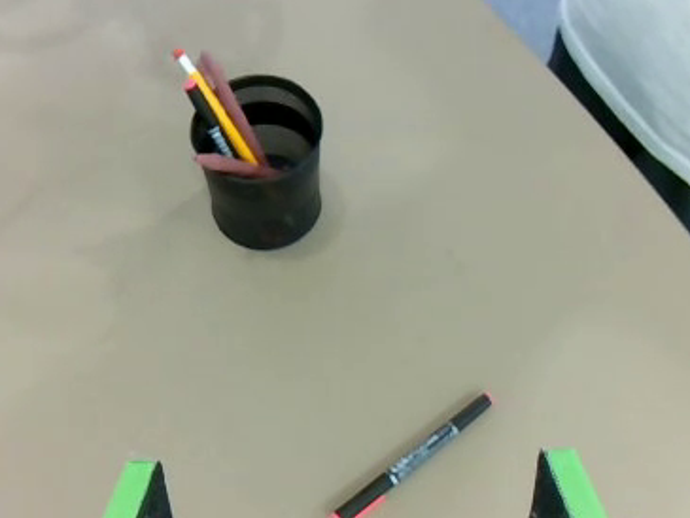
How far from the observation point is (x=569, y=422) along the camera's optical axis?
0.447 m

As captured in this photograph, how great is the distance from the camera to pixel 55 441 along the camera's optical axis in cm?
42.8

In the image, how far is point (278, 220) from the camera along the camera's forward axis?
0.461m

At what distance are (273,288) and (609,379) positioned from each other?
9.83 inches

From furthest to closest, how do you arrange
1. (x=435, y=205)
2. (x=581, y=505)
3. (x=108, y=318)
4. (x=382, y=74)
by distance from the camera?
(x=382, y=74)
(x=435, y=205)
(x=108, y=318)
(x=581, y=505)

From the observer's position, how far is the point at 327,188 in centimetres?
51.5

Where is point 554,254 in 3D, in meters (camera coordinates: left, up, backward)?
(-0.158, 0.004, -0.500)

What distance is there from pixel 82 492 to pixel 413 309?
0.855 feet

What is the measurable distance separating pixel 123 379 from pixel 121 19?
13.21 inches

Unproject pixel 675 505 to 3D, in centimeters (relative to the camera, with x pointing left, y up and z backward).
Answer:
(-23.4, -17.2, -42.3)

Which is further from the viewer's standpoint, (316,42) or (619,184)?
(316,42)

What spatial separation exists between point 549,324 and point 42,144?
42.4 cm

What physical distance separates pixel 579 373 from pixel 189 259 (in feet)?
0.954

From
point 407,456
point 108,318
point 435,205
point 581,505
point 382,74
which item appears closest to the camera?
point 581,505

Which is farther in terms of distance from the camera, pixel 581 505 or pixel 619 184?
pixel 619 184

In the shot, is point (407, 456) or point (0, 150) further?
point (0, 150)

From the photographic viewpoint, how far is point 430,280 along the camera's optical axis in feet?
1.598

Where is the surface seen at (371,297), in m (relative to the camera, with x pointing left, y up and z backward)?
(-0.019, -0.027, -0.481)

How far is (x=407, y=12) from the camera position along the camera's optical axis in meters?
0.595

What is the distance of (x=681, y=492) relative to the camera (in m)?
0.427

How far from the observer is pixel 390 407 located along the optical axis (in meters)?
0.448

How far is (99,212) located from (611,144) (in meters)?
0.419

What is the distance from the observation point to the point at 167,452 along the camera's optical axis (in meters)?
0.430
